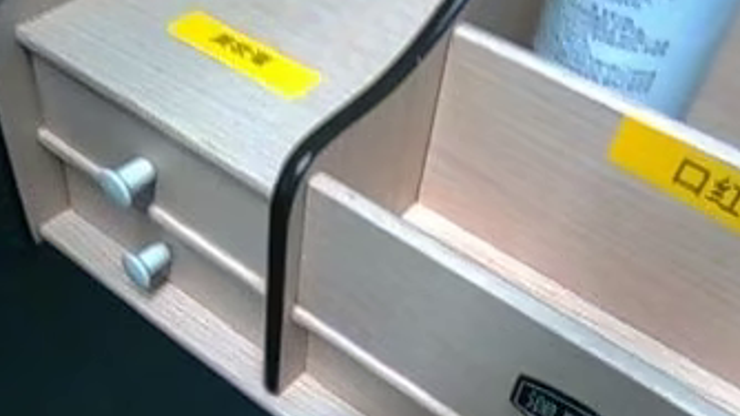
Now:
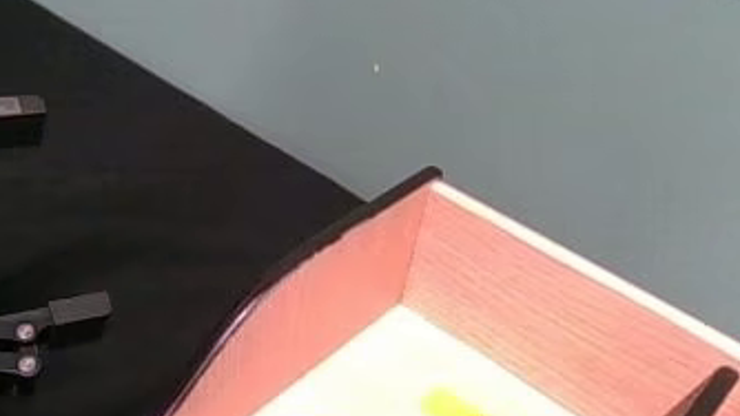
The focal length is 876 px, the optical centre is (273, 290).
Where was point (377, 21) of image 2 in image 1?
out of view
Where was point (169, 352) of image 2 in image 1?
out of view
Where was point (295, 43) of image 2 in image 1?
out of view
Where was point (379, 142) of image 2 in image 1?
out of view
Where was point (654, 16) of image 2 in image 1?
out of view
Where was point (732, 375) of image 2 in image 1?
out of view
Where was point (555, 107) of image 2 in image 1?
out of view
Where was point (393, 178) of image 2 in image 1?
out of view
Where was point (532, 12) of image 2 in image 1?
out of view
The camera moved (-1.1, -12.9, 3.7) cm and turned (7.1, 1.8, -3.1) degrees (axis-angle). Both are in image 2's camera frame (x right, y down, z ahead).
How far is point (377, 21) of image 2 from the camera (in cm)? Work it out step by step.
Same point in image 1: out of view, so can't triangulate
Estimated depth ≈ 46.0 cm
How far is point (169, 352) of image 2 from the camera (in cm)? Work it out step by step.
Same point in image 1: out of view, so can't triangulate
Estimated depth ≈ 41.1 cm
